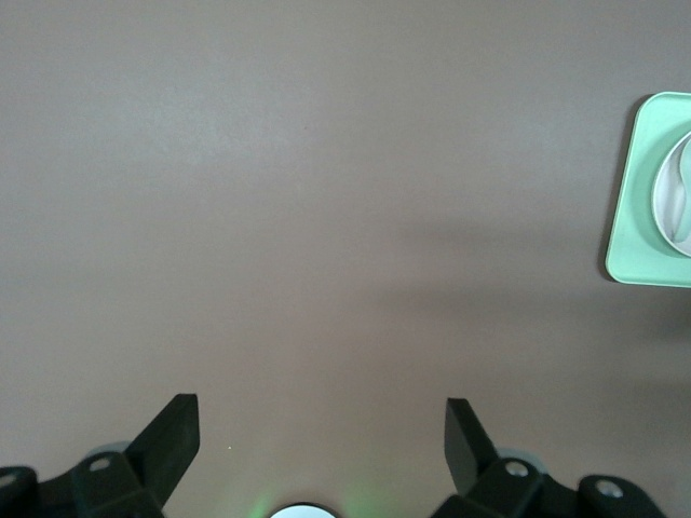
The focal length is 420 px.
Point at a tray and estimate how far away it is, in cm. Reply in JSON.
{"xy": [641, 258], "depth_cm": 60.6}
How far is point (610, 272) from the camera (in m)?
0.609
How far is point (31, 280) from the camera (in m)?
0.611
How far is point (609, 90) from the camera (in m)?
0.565
